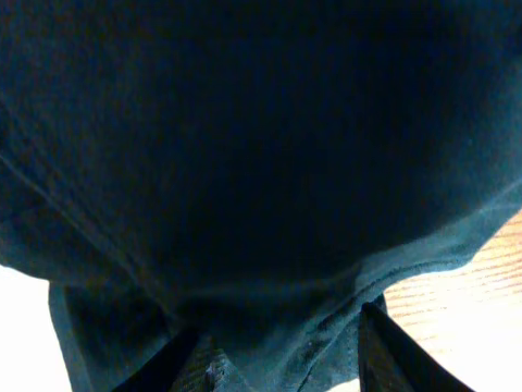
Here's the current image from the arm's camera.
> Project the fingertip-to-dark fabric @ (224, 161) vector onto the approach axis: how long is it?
30 mm.
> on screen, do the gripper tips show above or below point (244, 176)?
The gripper tips appear below point (244, 176) in the photo.
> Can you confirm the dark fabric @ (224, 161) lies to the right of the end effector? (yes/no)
no
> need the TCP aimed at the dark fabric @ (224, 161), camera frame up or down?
Up, toward the dark fabric @ (224, 161).
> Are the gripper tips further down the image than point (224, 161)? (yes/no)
Yes.
